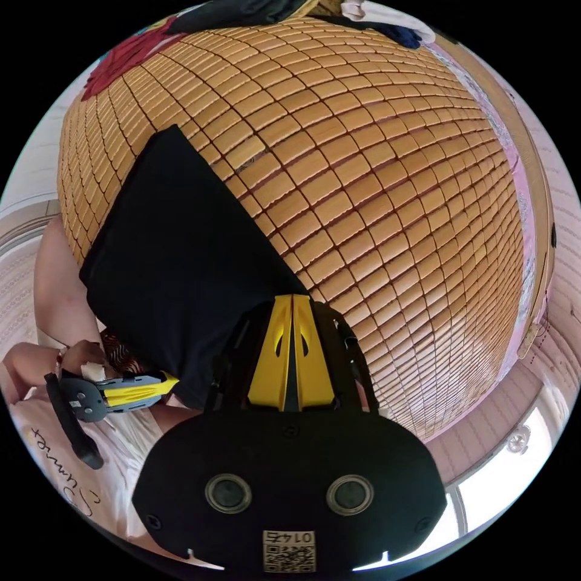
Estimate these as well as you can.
distance camera the spot at pixel (x=245, y=437)
[meters] Just the number.
Answer:
0.041
Between the spot at pixel (x=280, y=436) and the spot at pixel (x=350, y=430), how far is it? [meters] Just the number.
Answer:
0.022
Depth to the spot at pixel (x=327, y=417), please. [meters] Just the number.
Answer:
0.047
I need the actual distance from the spot at pixel (x=275, y=439) to the spot at pixel (x=325, y=440), not the on-screen one. [meters] Just the number.
Answer:
0.015
